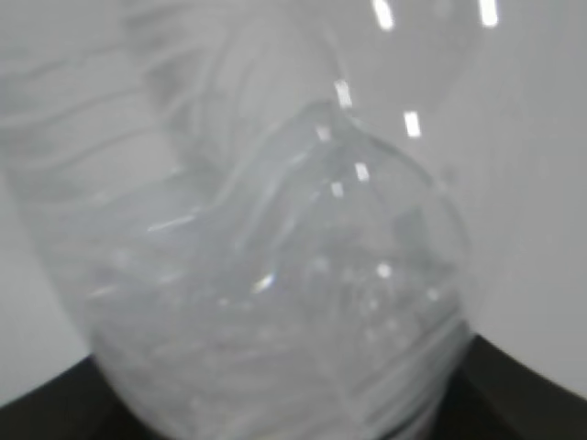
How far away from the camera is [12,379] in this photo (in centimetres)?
30.8

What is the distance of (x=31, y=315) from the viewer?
1.092ft

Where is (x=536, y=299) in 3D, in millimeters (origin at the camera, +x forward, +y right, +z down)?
(288, 153, 61)

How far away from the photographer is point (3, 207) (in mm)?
327

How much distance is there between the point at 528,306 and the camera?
0.287 metres

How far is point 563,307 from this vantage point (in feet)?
0.934

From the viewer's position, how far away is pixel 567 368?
0.915 ft

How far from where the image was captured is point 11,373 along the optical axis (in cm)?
30.9

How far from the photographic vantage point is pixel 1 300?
1.026 feet

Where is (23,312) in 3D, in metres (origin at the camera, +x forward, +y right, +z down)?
(0.327, -0.196, 0.078)

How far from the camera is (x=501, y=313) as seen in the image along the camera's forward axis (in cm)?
28.8
